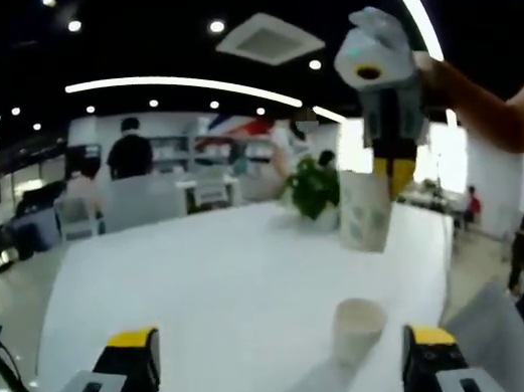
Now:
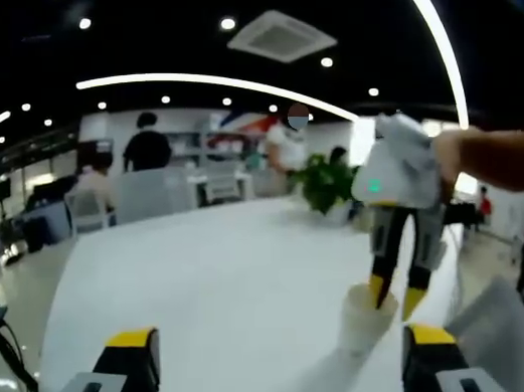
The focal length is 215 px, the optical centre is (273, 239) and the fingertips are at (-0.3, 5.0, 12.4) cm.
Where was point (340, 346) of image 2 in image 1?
[333, 355]
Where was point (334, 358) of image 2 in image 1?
[327, 367]
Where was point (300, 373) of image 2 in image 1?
[294, 382]
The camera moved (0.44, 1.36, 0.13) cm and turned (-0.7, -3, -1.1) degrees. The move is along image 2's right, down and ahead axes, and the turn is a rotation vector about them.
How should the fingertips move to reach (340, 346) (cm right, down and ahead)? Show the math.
Match in image 1: (333, 355)
Lens distortion: too large to triangulate
Estimated depth ~ 29.5 cm
Right of the camera ~ 10.6 cm
Down from the camera ~ 16.8 cm
Offset = (right, down, depth) - fingertips = (10.6, 16.8, 29.5) - (-0.3, 5.0, 12.4) = (10.9, 11.8, 17.1) cm
Between the fingers? no
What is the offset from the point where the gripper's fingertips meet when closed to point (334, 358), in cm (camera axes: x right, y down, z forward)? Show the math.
Match in image 1: (327, 367)
Lens distortion: too large to triangulate
Estimated depth ~ 28.5 cm
Right of the camera ~ 9.5 cm
Down from the camera ~ 18.4 cm
Offset = (right, down, depth) - fingertips = (9.5, 18.4, 28.5) - (-0.3, 5.0, 12.4) = (9.8, 13.4, 16.1) cm
Between the fingers? no
